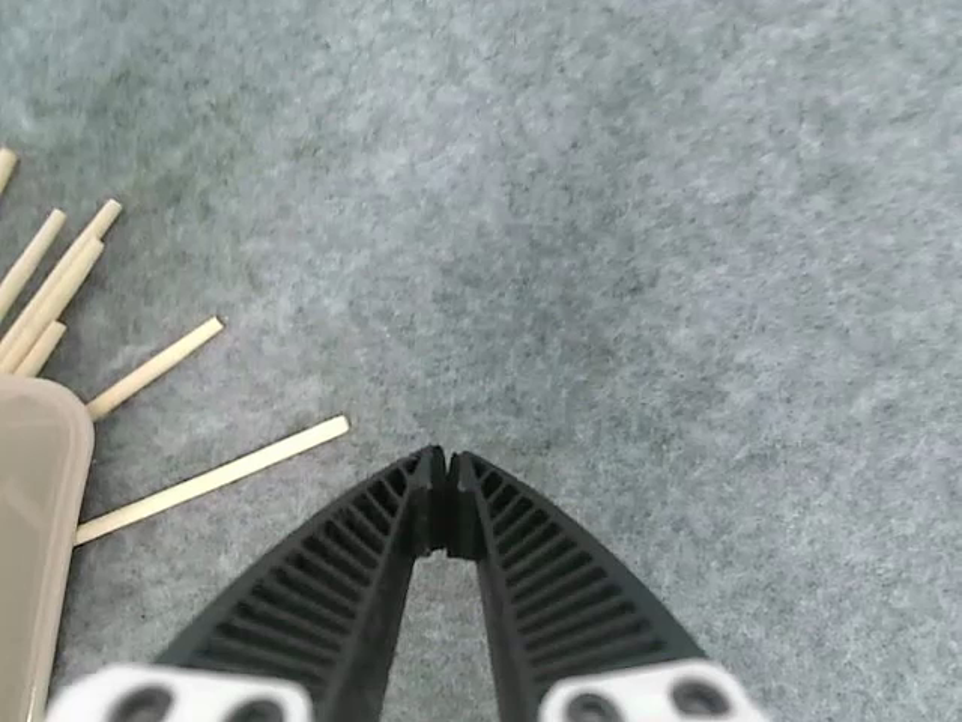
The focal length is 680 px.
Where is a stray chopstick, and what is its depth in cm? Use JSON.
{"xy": [335, 427], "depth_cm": 20.4}
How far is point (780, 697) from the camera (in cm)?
18.4
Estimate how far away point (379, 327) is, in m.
0.21
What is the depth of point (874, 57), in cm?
20.2
